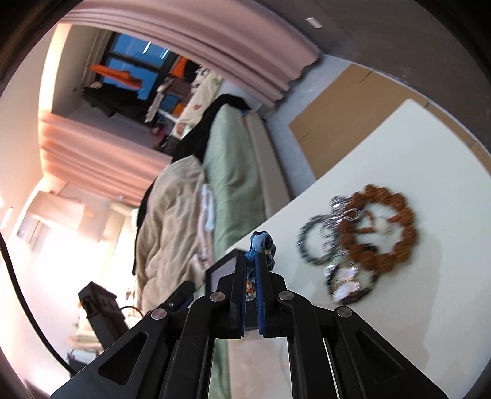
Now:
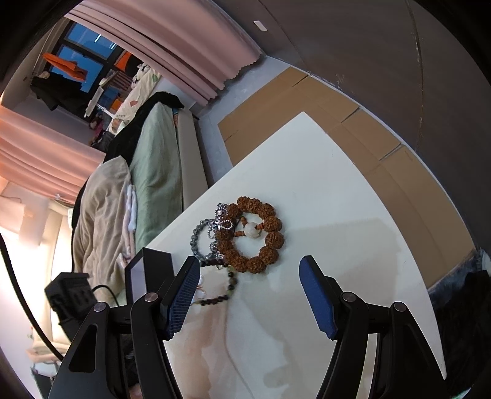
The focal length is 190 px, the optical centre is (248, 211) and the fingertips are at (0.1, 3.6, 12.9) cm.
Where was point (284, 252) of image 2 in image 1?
[416, 249]
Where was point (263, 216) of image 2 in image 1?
[399, 207]
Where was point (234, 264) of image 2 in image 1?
[361, 260]
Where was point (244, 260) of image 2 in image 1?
[374, 256]
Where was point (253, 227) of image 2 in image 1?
[385, 220]
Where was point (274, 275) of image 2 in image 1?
[405, 275]
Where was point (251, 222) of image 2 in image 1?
[380, 216]
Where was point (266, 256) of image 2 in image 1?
[404, 252]
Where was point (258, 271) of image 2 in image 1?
[389, 270]
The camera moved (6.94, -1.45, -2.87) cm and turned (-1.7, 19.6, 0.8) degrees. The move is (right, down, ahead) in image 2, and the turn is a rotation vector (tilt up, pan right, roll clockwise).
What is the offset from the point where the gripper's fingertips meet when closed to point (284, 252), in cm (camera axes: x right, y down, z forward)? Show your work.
Same point in image 1: (416, 249)
Lens distortion: too large to triangulate
Depth ≈ 19.3 cm
Right of the camera = (x − centre x) × depth ÷ focal length = (284 − 248) × 19.3 ÷ 190 = 3.7 cm
Down from the camera = (y − centre y) × depth ÷ focal length = (252 − 211) × 19.3 ÷ 190 = 4.2 cm
From the fingertips = (right, down, depth) − fingertips = (3.7, 4.2, 19.3) − (0.1, 3.6, 12.9) = (3.6, 0.6, 6.4) cm
If I closed now, would that point be between the fingertips? no
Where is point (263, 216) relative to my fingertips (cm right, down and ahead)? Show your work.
Same point in image 1: (399, 207)
Lens distortion: too large to triangulate
Depth ≈ 20.6 cm
Right of the camera = (x − centre x) × depth ÷ focal length = (263 − 248) × 20.6 ÷ 190 = 1.6 cm
Down from the camera = (y − centre y) × depth ÷ focal length = (216 − 211) × 20.6 ÷ 190 = 0.5 cm
From the fingertips = (right, down, depth) − fingertips = (1.6, 0.5, 20.6) − (0.1, 3.6, 12.9) = (1.5, -3.1, 7.7) cm
If I closed now, would that point be between the fingertips? no
